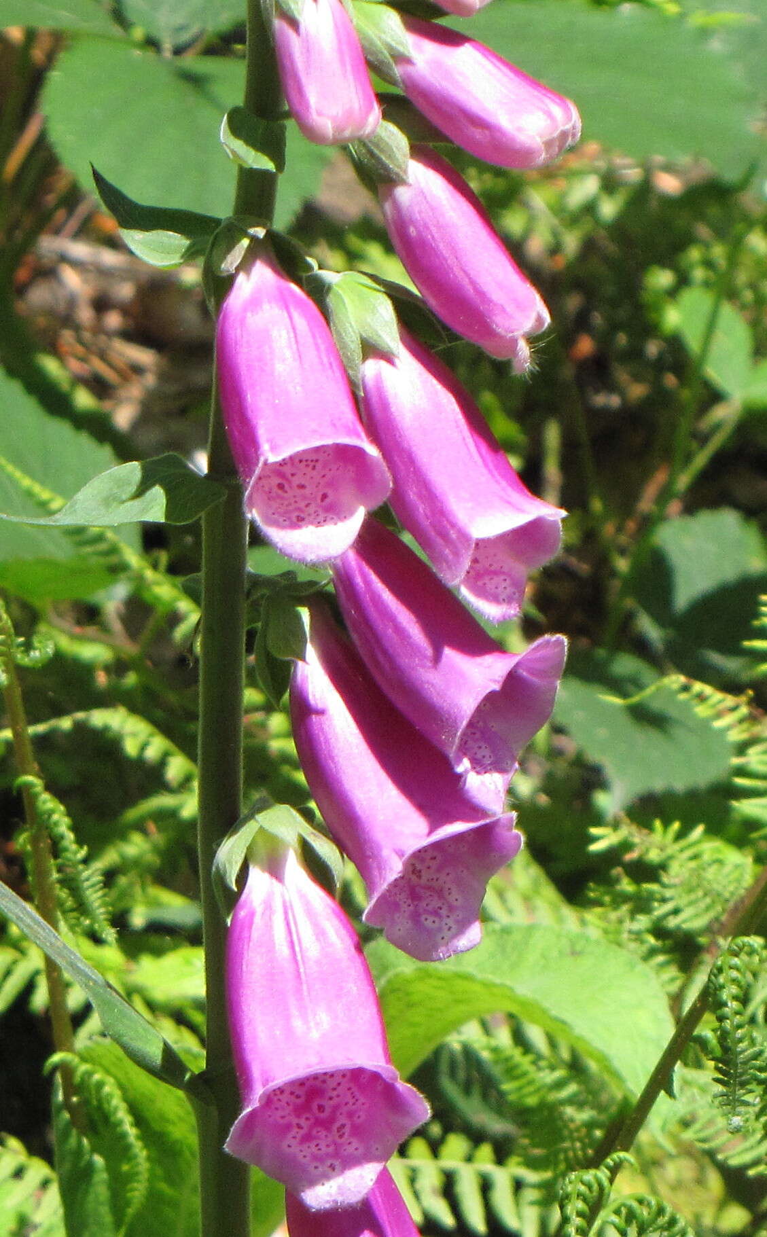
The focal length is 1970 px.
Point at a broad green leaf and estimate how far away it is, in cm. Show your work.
Position in the image: (533, 994)
Edges: (375, 979), (670, 1013)
Size in the image = sqrt((670 - 375)**2 + (1013 - 979)**2) = 297 px
Physical size ~ 4.8 cm
Depth = focal length * physical size / size in the image = 1970 * 4.8 / 297 = 31.8 cm
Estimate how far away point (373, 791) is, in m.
0.251
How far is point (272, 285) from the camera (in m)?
0.243
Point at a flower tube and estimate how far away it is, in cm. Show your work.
Position in the image: (310, 1043)
Edges: (270, 843), (340, 1206)
Size in the image = sqrt((340 - 270)**2 + (1206 - 843)**2) = 370 px
Physical size ~ 4.6 cm
Depth = focal length * physical size / size in the image = 1970 * 4.6 / 370 = 24.5 cm
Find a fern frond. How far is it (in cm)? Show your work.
Position in the image: (70, 866)
Edges: (30, 774), (103, 940)
Size in the image = sqrt((103 - 30)**2 + (940 - 774)**2) = 181 px
Physical size ~ 2.8 cm
Depth = focal length * physical size / size in the image = 1970 * 2.8 / 181 = 30.5 cm
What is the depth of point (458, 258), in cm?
24.5
